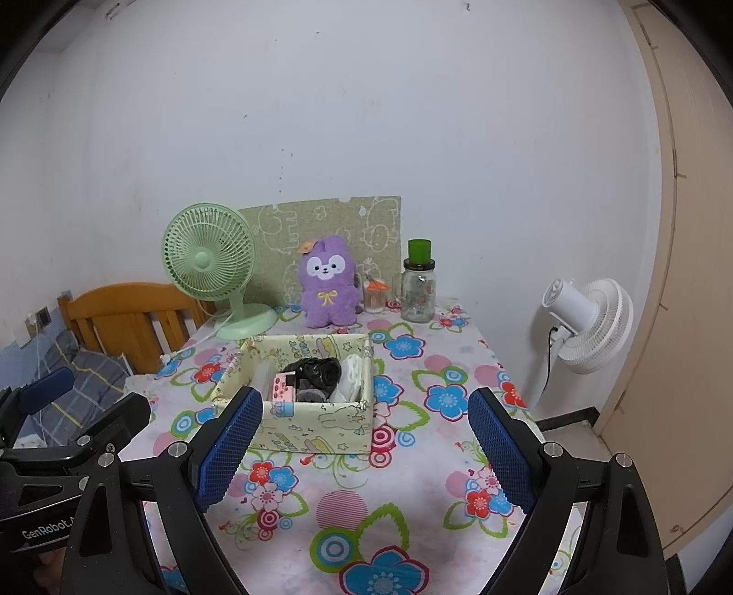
width (the purple plush toy) ... 4.9 in
the green fan camera distance ... 18.8 in
the purple plush toy z-depth ... 24.8 in
range to the pale yellow patterned fabric box ... 12.0 in
